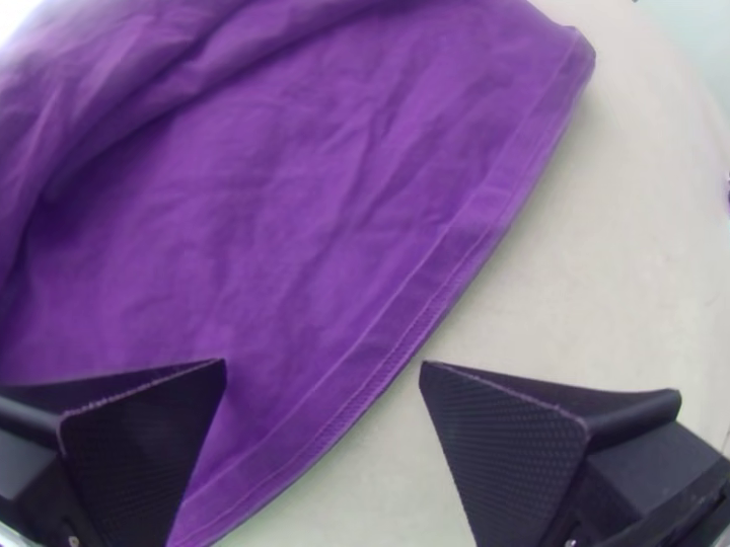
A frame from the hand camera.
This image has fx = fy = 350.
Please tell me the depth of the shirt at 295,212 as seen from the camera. About 12.4 cm
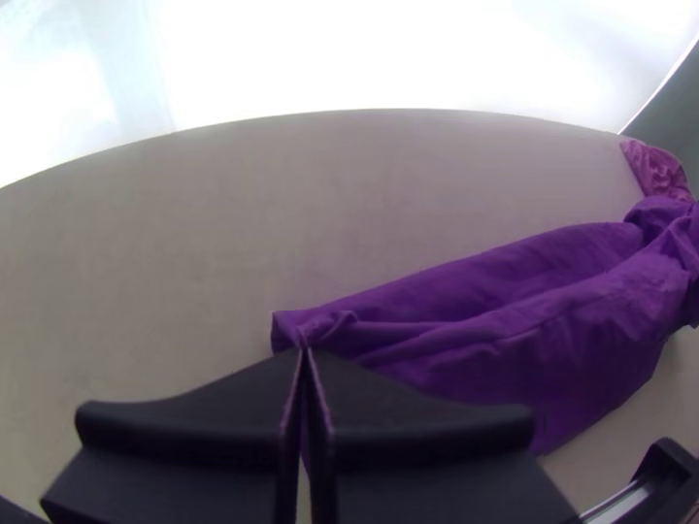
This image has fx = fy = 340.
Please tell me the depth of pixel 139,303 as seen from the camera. About 18.5 cm
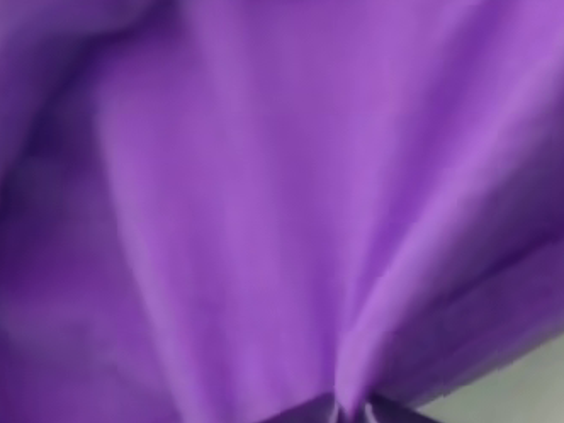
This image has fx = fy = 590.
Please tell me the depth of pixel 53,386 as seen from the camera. About 16.5 cm
